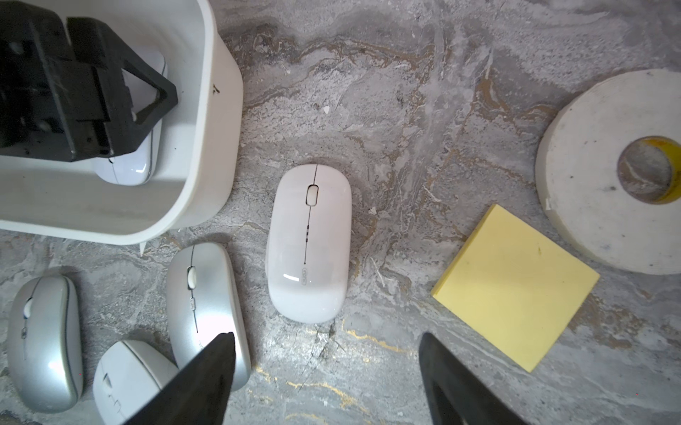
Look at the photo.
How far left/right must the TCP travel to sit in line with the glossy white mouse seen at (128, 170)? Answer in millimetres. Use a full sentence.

The left-right offset of the glossy white mouse seen at (128, 170) with respect to the end effector is 170 millimetres to the left.

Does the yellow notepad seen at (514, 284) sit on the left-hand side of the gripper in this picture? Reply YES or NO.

NO

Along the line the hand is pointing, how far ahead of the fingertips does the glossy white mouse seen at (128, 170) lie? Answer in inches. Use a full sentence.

Along the tool axis, the glossy white mouse seen at (128, 170) sits beyond the tool tip by 5.2 inches.

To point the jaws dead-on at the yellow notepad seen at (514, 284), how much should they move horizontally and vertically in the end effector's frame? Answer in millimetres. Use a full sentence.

The alignment correction needed for the yellow notepad seen at (514, 284) in the gripper's frame is 127 millimetres to the right and 27 millimetres down.

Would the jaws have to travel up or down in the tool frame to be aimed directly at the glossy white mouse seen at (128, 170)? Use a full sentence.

For pointing at the glossy white mouse seen at (128, 170), the required vertical shift in gripper coordinates is up.

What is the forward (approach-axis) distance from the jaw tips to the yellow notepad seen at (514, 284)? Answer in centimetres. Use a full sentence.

Depth-wise, along the approach, the yellow notepad seen at (514, 284) lies in front of the fingers by 6.3 centimetres.

